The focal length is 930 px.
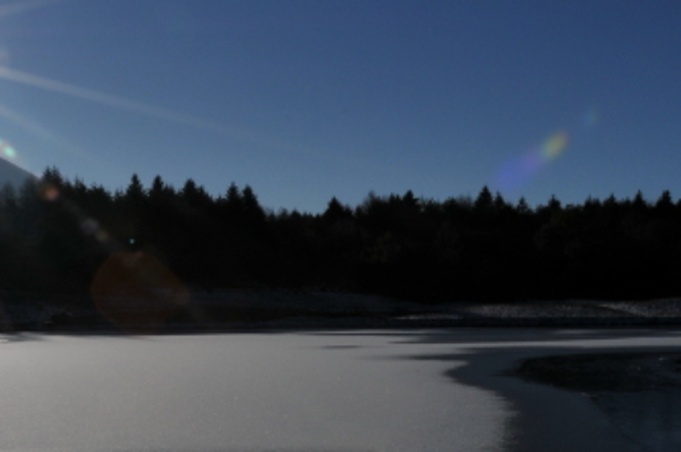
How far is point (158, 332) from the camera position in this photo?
42518 mm

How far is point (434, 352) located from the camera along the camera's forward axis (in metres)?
26.6

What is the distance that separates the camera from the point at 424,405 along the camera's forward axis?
13748mm

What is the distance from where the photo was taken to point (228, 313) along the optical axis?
59.1 metres

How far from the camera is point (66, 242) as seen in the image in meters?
69.2

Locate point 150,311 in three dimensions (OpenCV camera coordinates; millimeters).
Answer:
(-12585, 5640, 60192)

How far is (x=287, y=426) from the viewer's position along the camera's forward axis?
1170 centimetres

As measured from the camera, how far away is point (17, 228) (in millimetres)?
74456

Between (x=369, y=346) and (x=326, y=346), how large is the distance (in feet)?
4.50

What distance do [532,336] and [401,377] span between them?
20638mm

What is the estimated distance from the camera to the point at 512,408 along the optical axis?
44.4 feet

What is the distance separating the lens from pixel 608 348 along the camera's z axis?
29.2 meters

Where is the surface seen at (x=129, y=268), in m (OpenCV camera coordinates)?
(-16.44, 3.29, 71.06)

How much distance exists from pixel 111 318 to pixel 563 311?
89.2 feet

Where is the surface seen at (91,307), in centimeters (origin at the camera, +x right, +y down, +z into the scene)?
(-1682, 545, 6090)
